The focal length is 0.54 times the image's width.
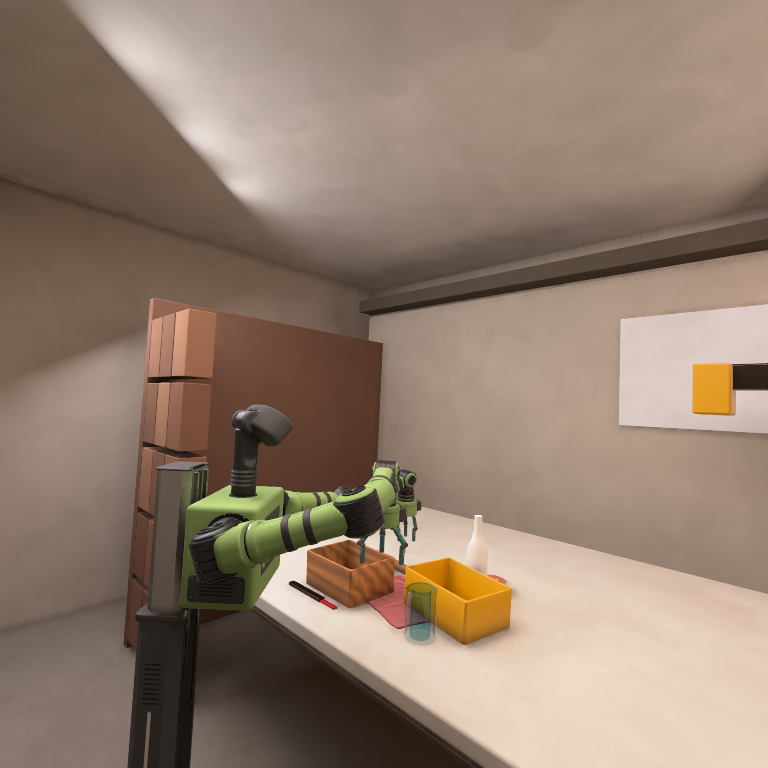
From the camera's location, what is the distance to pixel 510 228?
284.4cm

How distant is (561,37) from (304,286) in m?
2.910

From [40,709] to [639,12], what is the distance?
3.446m

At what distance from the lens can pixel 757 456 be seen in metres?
2.009

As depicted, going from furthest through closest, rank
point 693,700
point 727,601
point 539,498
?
point 539,498 → point 727,601 → point 693,700

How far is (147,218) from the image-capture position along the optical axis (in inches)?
116.63

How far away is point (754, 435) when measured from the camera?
79.60 inches

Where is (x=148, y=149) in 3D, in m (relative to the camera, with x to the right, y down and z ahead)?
(-1.162, -1.157, 2.133)

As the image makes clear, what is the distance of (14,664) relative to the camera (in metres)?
2.187

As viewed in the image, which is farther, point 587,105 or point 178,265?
point 178,265

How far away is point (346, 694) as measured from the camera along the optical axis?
2.080m

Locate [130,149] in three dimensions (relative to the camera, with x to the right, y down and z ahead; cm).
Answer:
(-125.5, -116.1, 214.0)

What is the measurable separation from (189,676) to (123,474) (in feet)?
7.369

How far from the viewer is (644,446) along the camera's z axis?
2334 millimetres

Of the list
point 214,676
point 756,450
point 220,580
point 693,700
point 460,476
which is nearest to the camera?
point 220,580

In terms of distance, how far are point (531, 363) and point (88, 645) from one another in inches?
120.59

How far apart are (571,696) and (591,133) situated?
2040 mm

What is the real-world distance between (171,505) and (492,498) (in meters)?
2.335

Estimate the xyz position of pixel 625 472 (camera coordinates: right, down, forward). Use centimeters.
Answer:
(133.5, 48.9, 238.9)

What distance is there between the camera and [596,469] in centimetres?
249.6

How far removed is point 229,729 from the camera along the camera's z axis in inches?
71.82

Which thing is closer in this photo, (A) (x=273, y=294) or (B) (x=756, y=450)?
(B) (x=756, y=450)

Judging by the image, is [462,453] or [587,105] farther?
[462,453]
